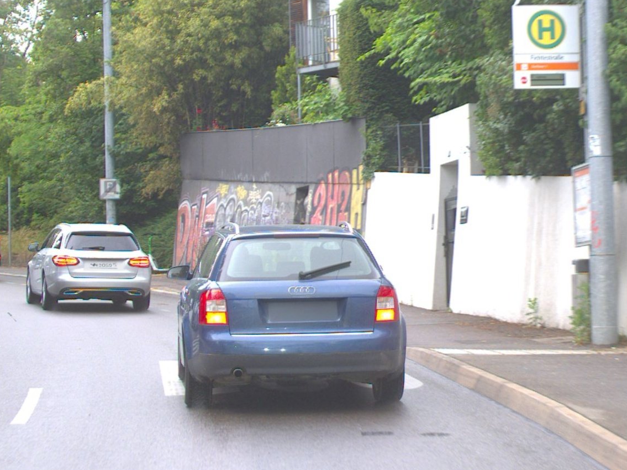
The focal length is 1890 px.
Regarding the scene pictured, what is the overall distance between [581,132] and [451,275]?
6.56 m

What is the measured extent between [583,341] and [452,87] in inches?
377

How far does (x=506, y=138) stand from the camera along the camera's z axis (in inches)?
942

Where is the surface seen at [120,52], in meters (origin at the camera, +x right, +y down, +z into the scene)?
(-5.71, -5.39, 56.41)

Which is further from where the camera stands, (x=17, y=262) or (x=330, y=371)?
(x=17, y=262)

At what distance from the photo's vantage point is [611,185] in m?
19.9

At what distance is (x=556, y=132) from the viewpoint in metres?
23.4

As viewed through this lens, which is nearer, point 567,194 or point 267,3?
point 567,194

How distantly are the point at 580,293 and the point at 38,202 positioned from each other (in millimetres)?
44557

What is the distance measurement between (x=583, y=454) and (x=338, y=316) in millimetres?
2630

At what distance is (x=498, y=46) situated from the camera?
25.8m

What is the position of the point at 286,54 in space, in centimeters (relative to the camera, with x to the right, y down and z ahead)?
(-71, -472, 4993)

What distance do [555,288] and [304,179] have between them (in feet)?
55.6

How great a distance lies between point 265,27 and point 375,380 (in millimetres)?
35445

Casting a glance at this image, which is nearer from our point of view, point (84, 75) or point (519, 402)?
point (519, 402)

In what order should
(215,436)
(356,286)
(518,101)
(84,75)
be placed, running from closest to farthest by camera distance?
(215,436) < (356,286) < (518,101) < (84,75)

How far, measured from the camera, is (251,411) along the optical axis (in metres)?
14.6

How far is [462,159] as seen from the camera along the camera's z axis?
29.2m

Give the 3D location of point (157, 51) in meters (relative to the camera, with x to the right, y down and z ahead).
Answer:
(-4.05, -4.75, 49.37)

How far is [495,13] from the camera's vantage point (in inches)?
941

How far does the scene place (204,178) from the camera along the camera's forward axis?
49.4m

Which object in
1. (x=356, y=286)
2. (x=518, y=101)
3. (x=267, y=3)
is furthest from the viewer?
(x=267, y=3)

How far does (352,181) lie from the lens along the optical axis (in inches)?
1438
